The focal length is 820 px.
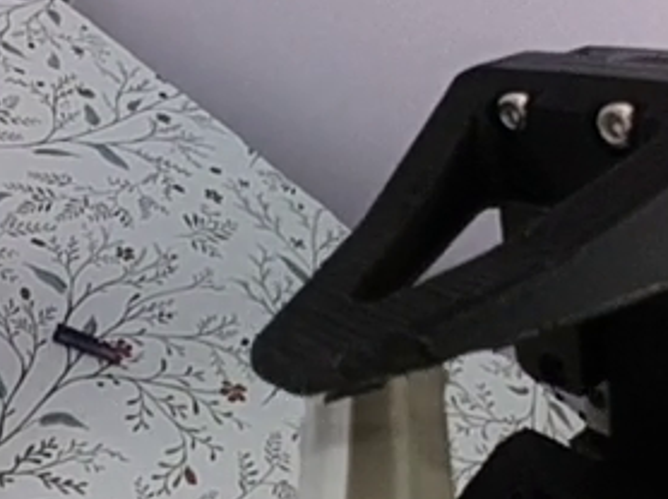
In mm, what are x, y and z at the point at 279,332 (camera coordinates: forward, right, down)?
(106, -7, 11)

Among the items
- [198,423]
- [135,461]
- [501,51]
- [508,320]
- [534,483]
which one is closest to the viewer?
[508,320]

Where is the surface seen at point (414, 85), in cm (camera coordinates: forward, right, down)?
(73.5, 7.2, -15.0)

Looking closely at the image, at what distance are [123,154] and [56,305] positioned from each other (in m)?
0.193

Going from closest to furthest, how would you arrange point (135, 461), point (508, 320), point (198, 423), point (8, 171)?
point (508, 320) < point (135, 461) < point (198, 423) < point (8, 171)

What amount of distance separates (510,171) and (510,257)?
0.128 ft

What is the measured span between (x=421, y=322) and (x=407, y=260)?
24mm

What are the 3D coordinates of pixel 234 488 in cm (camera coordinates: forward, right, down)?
(44.8, -5.7, 13.5)

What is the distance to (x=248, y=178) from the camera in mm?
712

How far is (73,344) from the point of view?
46.1cm

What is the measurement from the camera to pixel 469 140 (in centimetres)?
13.3

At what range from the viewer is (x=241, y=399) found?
507mm

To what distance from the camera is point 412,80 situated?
734 millimetres

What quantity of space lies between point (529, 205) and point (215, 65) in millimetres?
711

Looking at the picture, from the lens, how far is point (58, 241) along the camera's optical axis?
528mm

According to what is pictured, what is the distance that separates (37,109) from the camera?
62.7 cm

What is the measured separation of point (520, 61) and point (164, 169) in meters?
0.547

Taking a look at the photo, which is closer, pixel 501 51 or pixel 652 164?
pixel 652 164

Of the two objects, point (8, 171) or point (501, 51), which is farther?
point (501, 51)

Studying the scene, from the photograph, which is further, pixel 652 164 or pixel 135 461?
pixel 135 461

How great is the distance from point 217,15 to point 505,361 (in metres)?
0.435

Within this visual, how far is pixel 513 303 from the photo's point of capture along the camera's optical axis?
98 millimetres

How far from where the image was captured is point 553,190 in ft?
0.428
